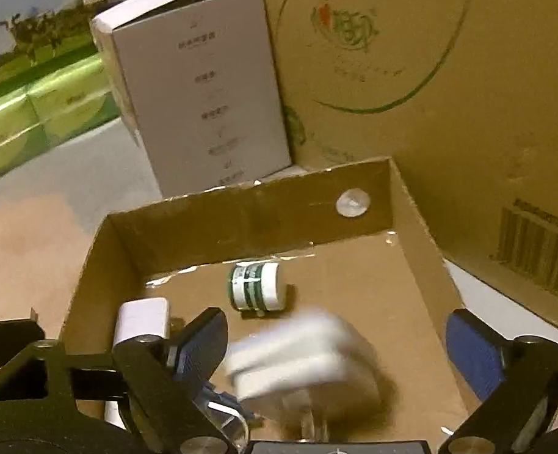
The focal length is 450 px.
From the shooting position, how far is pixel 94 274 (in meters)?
0.285

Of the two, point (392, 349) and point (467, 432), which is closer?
point (467, 432)

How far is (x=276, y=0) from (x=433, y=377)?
301 mm

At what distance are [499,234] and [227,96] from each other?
25.0cm

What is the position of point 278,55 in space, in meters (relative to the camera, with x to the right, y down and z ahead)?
(-0.003, -0.148, 0.377)

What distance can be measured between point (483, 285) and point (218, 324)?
21.9 cm

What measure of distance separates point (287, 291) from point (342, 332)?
117 millimetres

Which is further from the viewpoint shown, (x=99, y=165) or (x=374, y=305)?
(x=99, y=165)

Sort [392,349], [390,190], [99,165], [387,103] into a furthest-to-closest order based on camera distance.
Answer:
[99,165] > [390,190] > [387,103] > [392,349]

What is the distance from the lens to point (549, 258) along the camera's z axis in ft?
0.736

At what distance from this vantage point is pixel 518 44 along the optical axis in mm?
178

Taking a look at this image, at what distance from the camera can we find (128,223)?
0.324 m

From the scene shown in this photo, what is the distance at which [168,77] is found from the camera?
349 mm

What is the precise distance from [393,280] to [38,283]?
311mm

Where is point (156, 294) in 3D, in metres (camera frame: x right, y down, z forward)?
(-0.094, 0.051, 0.338)

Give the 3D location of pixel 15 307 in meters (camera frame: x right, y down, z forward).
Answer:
(-0.239, 0.073, 0.357)

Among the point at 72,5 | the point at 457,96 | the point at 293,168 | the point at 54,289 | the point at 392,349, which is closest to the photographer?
the point at 457,96

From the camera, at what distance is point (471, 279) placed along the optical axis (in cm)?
29.2

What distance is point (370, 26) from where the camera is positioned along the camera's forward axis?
0.260 meters

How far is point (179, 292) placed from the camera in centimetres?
33.5

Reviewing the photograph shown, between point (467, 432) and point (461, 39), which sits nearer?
point (467, 432)

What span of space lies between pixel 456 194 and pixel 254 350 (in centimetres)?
15.8

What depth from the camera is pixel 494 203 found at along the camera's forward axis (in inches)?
9.57
